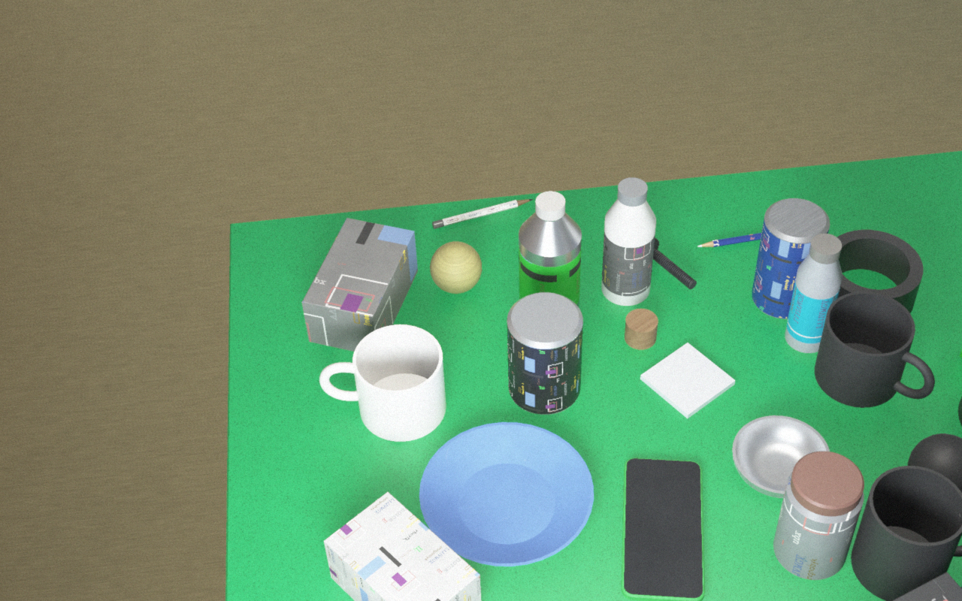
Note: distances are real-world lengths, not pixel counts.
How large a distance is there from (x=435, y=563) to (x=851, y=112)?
1736 millimetres

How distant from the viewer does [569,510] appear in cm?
131.3

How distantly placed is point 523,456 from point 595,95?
1482 millimetres

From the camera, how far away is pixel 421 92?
2.745 meters

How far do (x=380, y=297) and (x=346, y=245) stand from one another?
88 millimetres

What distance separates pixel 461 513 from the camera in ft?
4.340

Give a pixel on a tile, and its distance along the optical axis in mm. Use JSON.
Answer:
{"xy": [688, 380], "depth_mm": 1423}

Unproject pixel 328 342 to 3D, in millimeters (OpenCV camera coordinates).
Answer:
(-161, 45, 1473)

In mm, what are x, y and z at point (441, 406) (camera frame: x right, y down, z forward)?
(-40, 107, 1391)

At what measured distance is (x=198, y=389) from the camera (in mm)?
2241

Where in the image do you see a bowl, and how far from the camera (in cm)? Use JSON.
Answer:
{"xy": [773, 451], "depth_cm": 136.2}

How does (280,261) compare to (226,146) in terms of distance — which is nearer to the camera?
(280,261)

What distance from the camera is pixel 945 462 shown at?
4.185ft

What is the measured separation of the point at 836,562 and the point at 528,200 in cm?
57.3

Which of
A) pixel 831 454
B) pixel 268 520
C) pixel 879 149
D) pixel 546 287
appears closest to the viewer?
pixel 831 454

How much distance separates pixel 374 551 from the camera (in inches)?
48.33

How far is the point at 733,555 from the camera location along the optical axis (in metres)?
1.287

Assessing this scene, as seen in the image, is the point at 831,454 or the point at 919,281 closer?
the point at 831,454

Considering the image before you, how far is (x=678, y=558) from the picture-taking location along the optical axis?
4.190ft
